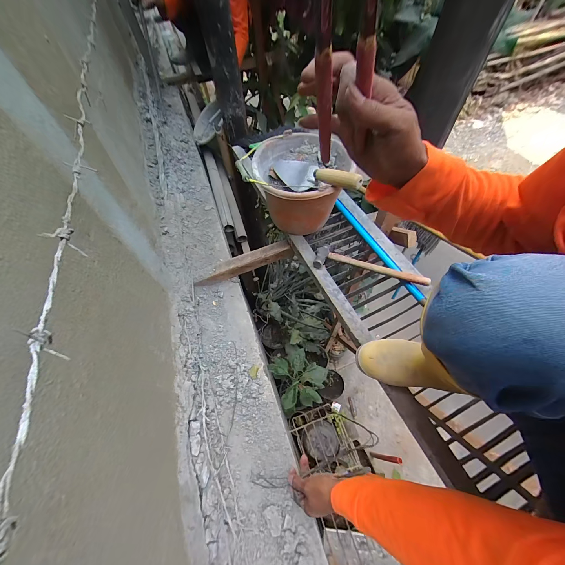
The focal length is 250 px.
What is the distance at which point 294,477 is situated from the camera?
0.505 metres

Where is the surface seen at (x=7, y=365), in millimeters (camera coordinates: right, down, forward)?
(-213, 65, 190)

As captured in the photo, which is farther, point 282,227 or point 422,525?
point 282,227

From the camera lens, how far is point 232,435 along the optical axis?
1.851 ft

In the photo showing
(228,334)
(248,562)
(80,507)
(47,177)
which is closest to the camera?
(80,507)

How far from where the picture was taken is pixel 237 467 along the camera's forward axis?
0.532m

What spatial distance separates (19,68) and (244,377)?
0.669 metres

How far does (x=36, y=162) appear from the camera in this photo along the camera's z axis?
293 millimetres

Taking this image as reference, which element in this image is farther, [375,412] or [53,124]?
[375,412]

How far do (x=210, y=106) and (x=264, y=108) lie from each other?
0.882 metres

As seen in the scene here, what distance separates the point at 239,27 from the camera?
3.981ft

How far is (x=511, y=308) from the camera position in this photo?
17.9cm

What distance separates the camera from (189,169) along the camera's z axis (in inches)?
43.60

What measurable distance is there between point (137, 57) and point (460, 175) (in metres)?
1.765

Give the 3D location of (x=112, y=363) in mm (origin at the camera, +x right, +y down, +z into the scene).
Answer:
(-221, 106, 318)

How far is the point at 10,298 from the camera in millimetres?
210

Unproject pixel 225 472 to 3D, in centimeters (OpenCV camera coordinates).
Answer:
(-12.0, 39.9, 51.4)

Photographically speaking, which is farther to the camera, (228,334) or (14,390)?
(228,334)

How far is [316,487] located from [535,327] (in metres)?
0.472

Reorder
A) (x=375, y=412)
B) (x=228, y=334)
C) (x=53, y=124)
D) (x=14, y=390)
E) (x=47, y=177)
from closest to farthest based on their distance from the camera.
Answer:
(x=14, y=390) → (x=47, y=177) → (x=53, y=124) → (x=228, y=334) → (x=375, y=412)

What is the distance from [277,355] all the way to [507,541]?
1848 millimetres

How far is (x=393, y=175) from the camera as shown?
0.286m

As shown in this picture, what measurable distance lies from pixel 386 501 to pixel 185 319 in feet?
1.804
